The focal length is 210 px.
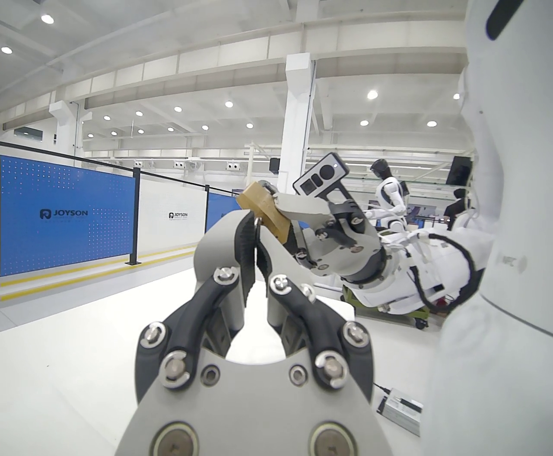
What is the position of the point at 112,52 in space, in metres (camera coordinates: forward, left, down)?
(7.351, 5.804, -6.920)

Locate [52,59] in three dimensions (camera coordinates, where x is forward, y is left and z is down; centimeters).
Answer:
(731.5, 859.8, -702.5)

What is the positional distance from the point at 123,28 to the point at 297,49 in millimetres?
6109

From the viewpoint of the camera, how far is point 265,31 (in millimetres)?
6121

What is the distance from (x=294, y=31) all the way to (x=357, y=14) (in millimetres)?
1815

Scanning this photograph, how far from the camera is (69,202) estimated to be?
175.7cm

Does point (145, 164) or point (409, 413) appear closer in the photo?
point (409, 413)

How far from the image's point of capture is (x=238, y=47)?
20.891ft

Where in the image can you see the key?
(258, 221)

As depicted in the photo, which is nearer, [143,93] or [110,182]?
[110,182]

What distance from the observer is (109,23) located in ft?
20.382

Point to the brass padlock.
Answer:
[259, 203]

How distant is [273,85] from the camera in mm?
6909

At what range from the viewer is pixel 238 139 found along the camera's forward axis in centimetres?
872.4

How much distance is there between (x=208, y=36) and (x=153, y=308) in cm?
919.3

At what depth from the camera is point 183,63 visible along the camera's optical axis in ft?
22.760

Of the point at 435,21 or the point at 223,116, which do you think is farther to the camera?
the point at 223,116

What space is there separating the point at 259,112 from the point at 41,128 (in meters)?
10.967

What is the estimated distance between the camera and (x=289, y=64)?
568.3 cm
